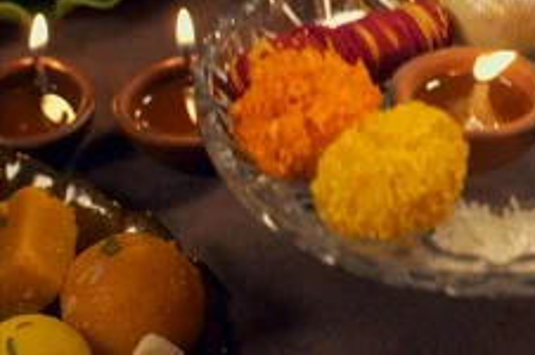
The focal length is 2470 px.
(1) how long the clay diya lamp at (164, 107) in real life
Answer in cm.
Solution: 7.3 cm.
(2) What distance separates the glass bowl at (493, 192) from the camera? Answer in cm.
Solution: 106.8 cm.
(3) Can you estimate how far the clay diya lamp at (164, 107) is from the glass bowl at (493, 192)? Answer in cm.
Solution: 19.4 cm.
